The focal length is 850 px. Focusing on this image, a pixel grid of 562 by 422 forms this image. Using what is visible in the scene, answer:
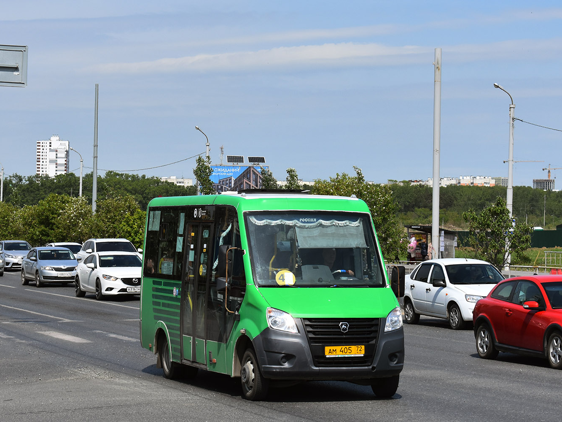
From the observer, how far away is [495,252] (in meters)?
30.9

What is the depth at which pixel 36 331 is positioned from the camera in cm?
1827

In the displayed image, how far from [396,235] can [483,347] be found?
33560mm

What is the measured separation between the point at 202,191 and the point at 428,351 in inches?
1877

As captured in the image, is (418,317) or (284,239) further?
(418,317)

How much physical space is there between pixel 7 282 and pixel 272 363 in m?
31.8

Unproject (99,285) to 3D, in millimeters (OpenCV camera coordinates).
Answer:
(-5976, 2453, 27901)

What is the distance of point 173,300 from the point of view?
36.1 feet

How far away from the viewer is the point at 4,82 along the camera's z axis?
19089 millimetres

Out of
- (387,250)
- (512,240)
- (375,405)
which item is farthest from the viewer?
(387,250)

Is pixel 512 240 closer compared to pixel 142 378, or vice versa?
pixel 142 378

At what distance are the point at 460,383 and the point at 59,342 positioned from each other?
8351 mm

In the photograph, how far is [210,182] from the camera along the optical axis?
6080 cm

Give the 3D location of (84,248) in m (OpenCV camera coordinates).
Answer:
(-9.02, 1.72, 38.94)

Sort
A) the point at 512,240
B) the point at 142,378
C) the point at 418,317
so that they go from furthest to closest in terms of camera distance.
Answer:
the point at 512,240 → the point at 418,317 → the point at 142,378

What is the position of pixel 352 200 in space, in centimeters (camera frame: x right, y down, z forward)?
(86, -12, 1023)

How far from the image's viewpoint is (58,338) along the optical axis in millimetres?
16769

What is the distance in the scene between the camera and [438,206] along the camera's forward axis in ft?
92.2

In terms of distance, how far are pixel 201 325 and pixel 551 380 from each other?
4812 millimetres

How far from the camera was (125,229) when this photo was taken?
49.6m

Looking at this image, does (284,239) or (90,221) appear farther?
(90,221)

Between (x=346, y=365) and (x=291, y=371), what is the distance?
23.1 inches

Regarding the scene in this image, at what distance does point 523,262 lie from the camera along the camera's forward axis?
4569cm
